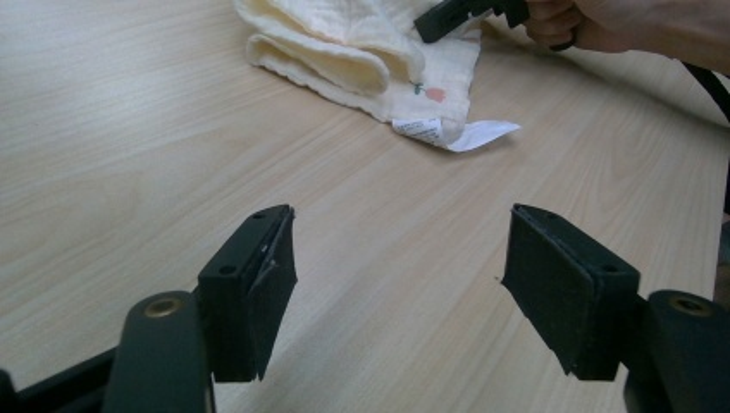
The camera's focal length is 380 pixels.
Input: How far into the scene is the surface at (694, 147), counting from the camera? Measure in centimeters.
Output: ~32.2 cm
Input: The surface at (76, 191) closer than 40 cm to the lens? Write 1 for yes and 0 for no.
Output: 1
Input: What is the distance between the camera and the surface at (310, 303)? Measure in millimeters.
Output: ~157 mm
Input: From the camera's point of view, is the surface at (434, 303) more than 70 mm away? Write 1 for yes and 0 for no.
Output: 1
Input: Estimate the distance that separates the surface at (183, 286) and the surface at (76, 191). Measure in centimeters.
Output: ~6.7 cm
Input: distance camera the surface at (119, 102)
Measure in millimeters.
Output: ~199 mm
